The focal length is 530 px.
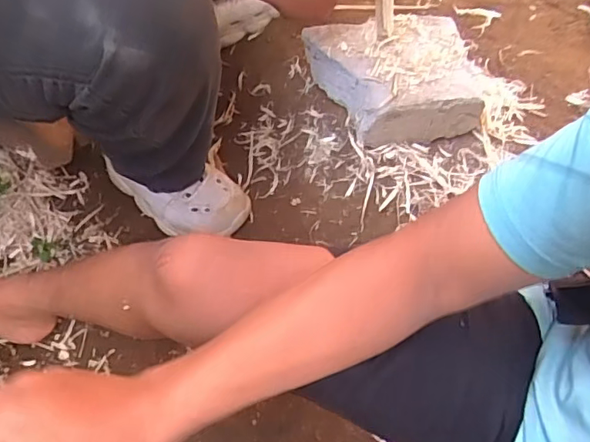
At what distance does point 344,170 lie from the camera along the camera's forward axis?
2.411ft

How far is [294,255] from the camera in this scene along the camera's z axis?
1.481 feet

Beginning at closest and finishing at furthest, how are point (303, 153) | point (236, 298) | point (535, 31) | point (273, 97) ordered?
point (236, 298) → point (303, 153) → point (273, 97) → point (535, 31)

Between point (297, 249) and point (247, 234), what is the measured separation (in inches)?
12.49

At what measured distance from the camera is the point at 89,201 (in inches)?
34.53

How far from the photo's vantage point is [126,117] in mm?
466

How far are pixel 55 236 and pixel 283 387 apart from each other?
23.51 inches

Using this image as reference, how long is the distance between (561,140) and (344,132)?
0.458 metres

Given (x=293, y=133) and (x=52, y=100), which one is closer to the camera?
(x=52, y=100)

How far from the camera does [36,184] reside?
2.933 ft

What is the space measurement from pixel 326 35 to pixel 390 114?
7.40 inches

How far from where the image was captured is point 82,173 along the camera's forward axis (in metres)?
0.891

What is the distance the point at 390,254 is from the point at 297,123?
48.8 centimetres

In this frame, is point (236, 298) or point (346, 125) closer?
point (236, 298)

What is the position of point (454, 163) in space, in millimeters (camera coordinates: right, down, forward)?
(215, -77, 713)

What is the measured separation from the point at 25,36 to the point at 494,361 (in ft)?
1.556

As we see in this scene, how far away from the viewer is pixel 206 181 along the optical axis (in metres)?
0.762

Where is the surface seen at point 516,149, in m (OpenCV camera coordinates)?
(0.297, -0.097, 0.709)

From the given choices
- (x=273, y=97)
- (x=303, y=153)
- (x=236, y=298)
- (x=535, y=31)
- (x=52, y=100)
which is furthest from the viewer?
(x=535, y=31)

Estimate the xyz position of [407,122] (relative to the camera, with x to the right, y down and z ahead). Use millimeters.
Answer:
(146, -129, 690)

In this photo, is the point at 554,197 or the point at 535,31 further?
the point at 535,31

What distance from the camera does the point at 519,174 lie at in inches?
13.02

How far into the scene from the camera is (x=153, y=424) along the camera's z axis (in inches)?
12.82
